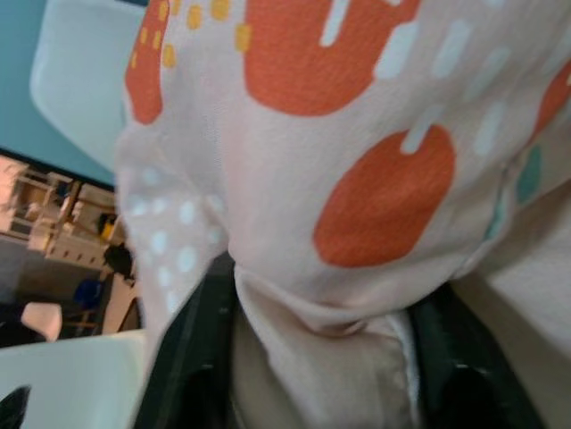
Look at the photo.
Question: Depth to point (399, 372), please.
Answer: 7.3 cm.

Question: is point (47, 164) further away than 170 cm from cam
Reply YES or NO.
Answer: NO.

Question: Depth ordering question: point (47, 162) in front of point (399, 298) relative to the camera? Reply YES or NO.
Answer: NO.

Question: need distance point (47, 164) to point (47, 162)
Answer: 0.6 cm.

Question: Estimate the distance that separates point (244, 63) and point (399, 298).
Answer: 5.6 cm.

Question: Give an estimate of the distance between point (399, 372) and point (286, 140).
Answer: 5.1 cm.

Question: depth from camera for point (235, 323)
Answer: 7.2 cm.

